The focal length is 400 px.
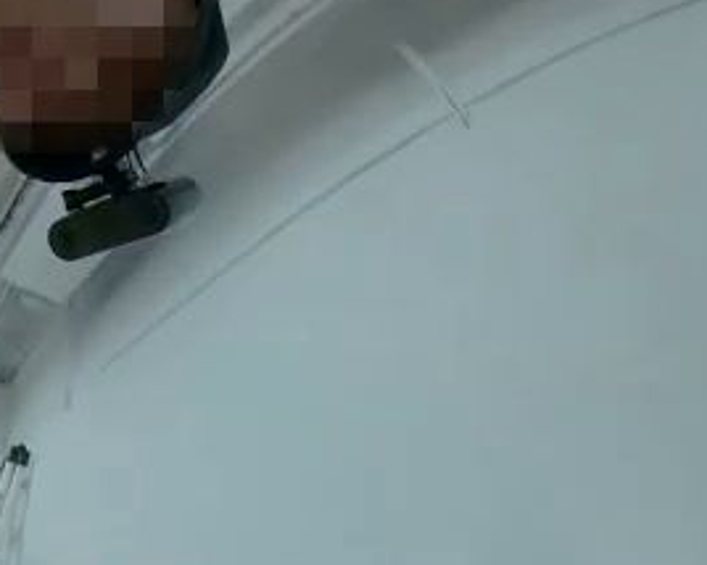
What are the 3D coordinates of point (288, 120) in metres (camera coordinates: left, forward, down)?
(0.251, 1.806, -0.717)

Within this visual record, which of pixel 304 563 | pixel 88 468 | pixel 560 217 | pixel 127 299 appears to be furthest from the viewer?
pixel 127 299

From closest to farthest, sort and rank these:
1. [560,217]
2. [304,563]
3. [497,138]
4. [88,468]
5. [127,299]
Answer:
[304,563] < [560,217] < [497,138] < [88,468] < [127,299]

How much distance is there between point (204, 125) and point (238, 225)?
1033 millimetres

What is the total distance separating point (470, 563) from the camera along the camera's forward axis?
2.219ft

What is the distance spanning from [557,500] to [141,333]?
5.698 feet

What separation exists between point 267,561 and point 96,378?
1.510 metres

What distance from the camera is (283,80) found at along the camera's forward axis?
6.590 feet

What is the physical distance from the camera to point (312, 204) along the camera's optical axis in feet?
4.803

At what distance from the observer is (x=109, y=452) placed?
1.423 meters

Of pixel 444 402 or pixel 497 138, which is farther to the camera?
pixel 497 138

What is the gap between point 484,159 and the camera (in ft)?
3.863

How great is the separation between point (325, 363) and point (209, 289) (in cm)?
71.2

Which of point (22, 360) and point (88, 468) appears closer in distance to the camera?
point (88, 468)

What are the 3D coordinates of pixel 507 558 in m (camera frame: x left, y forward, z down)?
(-0.331, 0.658, 0.489)

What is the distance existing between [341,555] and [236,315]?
90.3 centimetres

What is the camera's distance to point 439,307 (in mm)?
1026

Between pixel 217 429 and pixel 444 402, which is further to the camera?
pixel 217 429

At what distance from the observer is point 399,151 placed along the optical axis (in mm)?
1361

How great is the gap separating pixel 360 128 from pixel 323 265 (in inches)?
22.09

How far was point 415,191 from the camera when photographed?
1.247 meters

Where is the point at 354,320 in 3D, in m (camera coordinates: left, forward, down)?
(-0.005, 1.131, 0.103)

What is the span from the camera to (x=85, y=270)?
210.9 cm
